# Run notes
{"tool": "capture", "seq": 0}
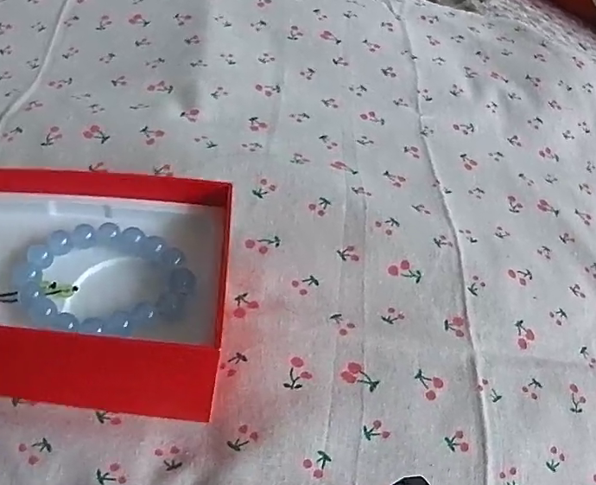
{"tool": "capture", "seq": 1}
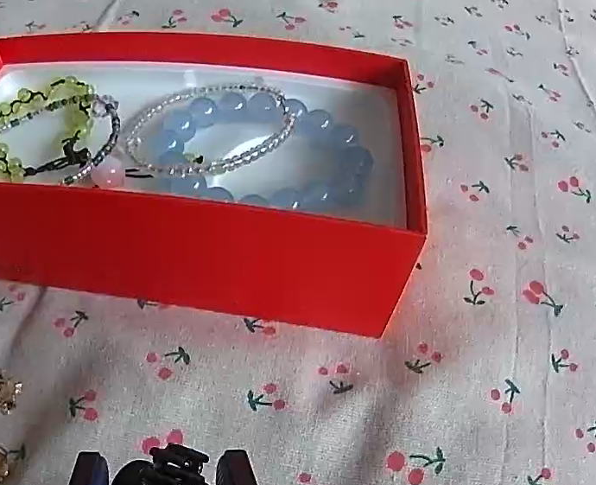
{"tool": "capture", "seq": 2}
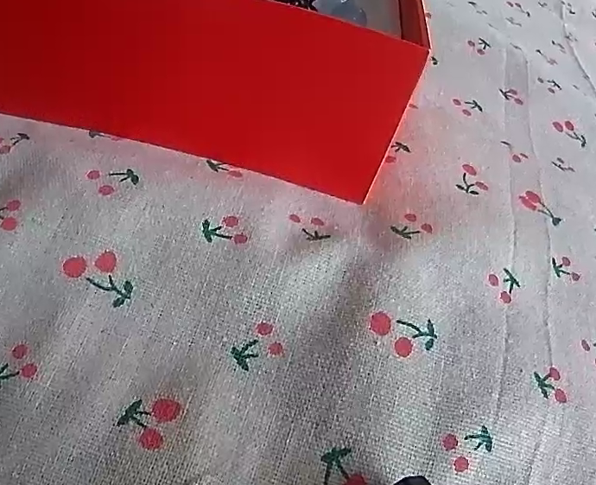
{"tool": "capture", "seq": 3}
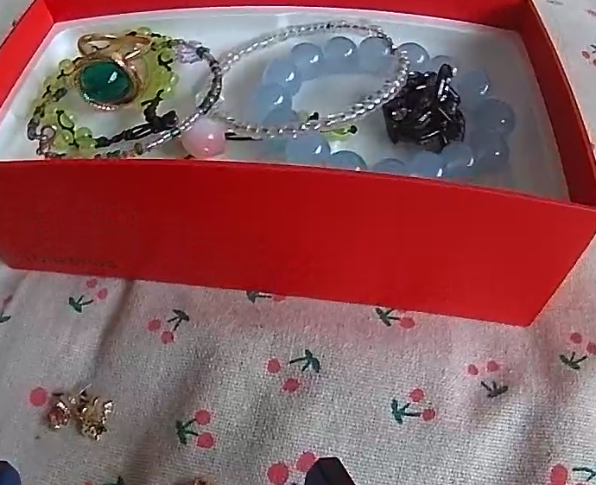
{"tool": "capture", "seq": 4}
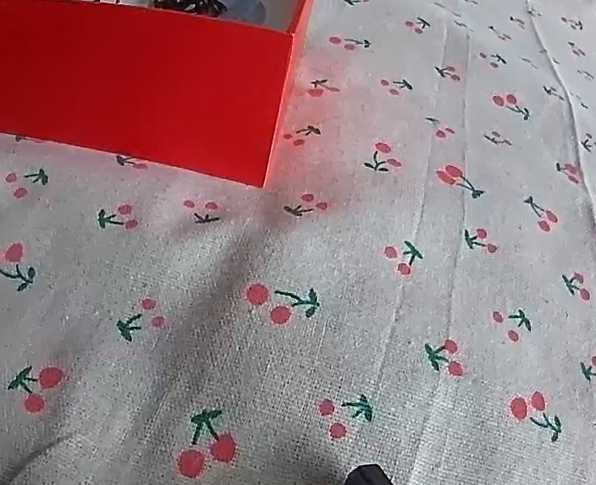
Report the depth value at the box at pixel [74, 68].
~5.7 inches

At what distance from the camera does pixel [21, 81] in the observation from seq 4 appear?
~5.9 inches

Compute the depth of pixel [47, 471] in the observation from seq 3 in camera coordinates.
~5.1 inches

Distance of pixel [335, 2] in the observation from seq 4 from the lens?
~9.9 inches

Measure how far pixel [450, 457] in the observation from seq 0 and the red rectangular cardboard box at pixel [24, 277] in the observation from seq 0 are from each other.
~8.0 inches

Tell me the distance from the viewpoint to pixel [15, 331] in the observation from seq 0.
~6.6 inches

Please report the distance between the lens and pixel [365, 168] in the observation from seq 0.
~13.7 inches

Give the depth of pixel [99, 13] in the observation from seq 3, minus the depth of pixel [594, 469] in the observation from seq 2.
2.2 inches

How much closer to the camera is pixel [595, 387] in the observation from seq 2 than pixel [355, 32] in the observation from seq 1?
5.6 inches

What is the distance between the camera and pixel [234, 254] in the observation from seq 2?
~5.4 inches

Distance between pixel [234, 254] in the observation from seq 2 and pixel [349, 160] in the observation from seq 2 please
~1.8 inches

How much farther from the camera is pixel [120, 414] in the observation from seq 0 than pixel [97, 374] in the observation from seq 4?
3.5 inches

